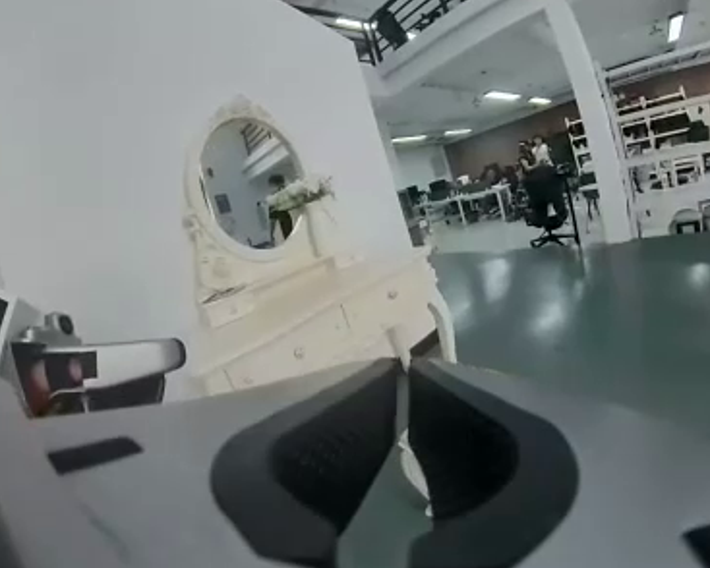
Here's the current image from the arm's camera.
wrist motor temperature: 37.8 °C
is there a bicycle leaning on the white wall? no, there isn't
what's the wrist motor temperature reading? 37.8 °c
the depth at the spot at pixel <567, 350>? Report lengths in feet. 4.3 ft
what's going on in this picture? a gripper's view of a cream vanity with an oval mirror against a white wall, with an open office area and shelves in the background.
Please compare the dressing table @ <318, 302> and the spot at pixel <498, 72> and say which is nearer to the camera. The dressing table @ <318, 302>
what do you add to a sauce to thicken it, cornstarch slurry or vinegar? cornstarch slurry
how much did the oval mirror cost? can't tell from the photo
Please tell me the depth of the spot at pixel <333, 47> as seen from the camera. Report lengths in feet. 4.4 ft
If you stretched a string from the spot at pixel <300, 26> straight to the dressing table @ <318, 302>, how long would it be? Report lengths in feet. 4.8 ft
